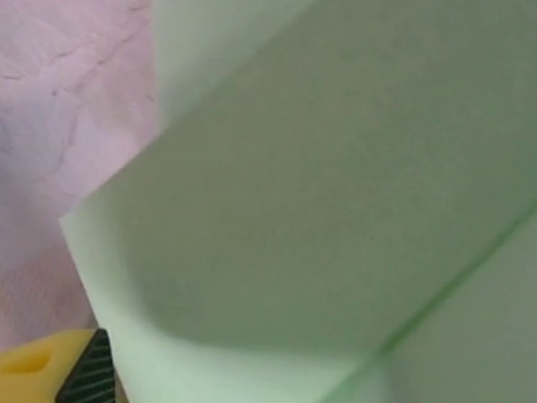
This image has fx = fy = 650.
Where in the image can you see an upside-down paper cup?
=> I can't answer that: there isn't an upside-down paper cup in the photo.
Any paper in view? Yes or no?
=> Yes.
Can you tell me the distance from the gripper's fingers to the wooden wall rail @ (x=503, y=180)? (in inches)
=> I don't see any wooden wall rail in this image.
